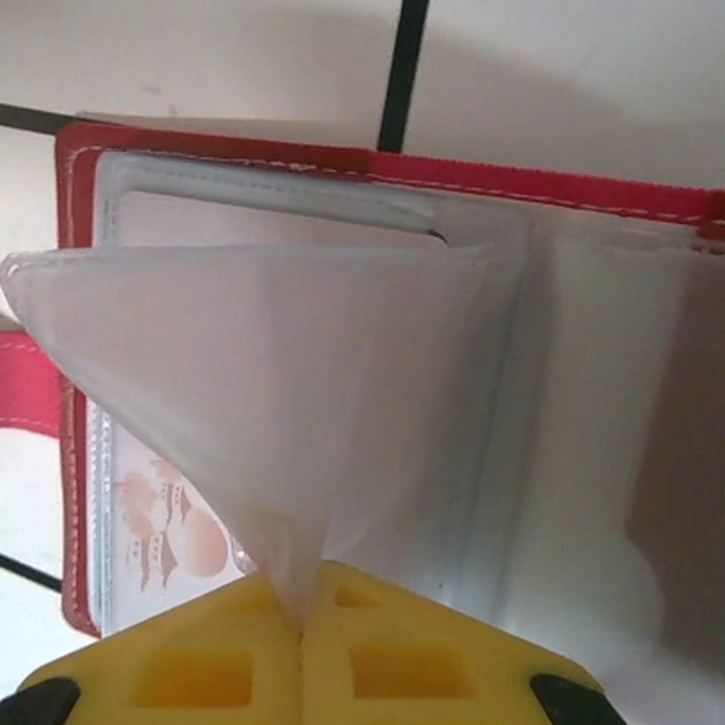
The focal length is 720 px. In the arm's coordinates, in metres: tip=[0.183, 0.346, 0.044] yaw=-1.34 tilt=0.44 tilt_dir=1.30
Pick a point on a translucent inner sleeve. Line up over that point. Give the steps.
Translucent inner sleeve: pixel (268, 369)
Going straight down, the gripper lands at: (364, 506)
Gap right in the image ≈ -0.004 m
Gap up in the image ≈ 0.031 m
Image right, in the arm's axes = (cos(yaw), sin(yaw)) = (cos(-1.34), sin(-1.34)) = (0.229, -0.973)
Image up, in the arm's axes = (-sin(yaw), cos(yaw)) = (0.973, 0.229)
Move = gap right × image right + gap up × image up = -0.004 × (0.229, -0.973) + 0.031 × (0.973, 0.229) = (0.029, 0.011) m
New position = tip + move = (0.183, 0.346) + (0.029, 0.011) = (0.212, 0.357) m
Distance to move = √(0.029² + 0.011²) = 0.031 m
Lined up to begin with (within 0.02 m)? 0.031 ≥ 0.02, so no
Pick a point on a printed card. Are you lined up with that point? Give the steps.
Printed card: pixel (156, 536)
Going straight down, the gripper lands at: (364, 506)
Gap right in the image ≈ -0.035 m
Gap up in the image ≈ -0.007 m
Image right, in the arm's axes = (cos(yaw), sin(yaw)) = (cos(-1.34), sin(-1.34)) = (0.229, -0.973)
Image up, in the arm's axes = (-sin(yaw), cos(yaw)) = (0.973, 0.229)
Move = gap right × image right + gap up × image up = -0.035 × (0.229, -0.973) + (-0.007) × (0.973, 0.229) = (-0.015, 0.032) m
New position = tip + move = (0.183, 0.346) + (-0.015, 0.032) = (0.168, 0.378) m
Distance to move = √((-0.015)² + 0.032²) = 0.035 m
Lined up (within 0.02 m)? 0.035 ≥ 0.02, so no
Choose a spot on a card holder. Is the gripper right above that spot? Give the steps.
Card holder: pixel (232, 152)
Going straight down, the gripper lands at: (364, 506)
Gap right in the image ≈ -0.023 m
Gap up in the image ≈ 0.057 m
Image right, in the arm's axes = (cos(yaw), sin(yaw)) = (cos(-1.34), sin(-1.34)) = (0.229, -0.973)
Image up, in the arm's axes = (-sin(yaw), cos(yaw)) = (0.973, 0.229)
Move = gap right × image right + gap up × image up = -0.023 × (0.229, -0.973) + 0.057 × (0.973, 0.229) = (0.050, 0.035) m
New position = tip + move = (0.183, 0.346) + (0.050, 0.035) = (0.233, 0.381) m
Distance to move = √(0.050² + 0.035²) = 0.061 m
Lined up (within 0.02 m)? 0.061 ≥ 0.02, so no
